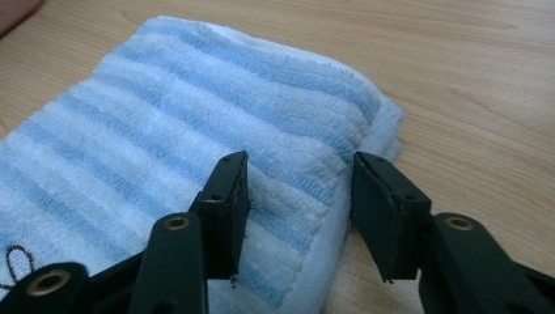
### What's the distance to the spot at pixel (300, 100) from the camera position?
11.2 centimeters

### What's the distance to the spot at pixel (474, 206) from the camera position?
10.7 centimeters

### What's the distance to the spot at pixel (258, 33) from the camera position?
16.8 centimeters

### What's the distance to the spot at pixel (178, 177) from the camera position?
10.5 centimeters

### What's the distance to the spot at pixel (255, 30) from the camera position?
16.9 centimeters

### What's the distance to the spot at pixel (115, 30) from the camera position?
18.2 centimeters

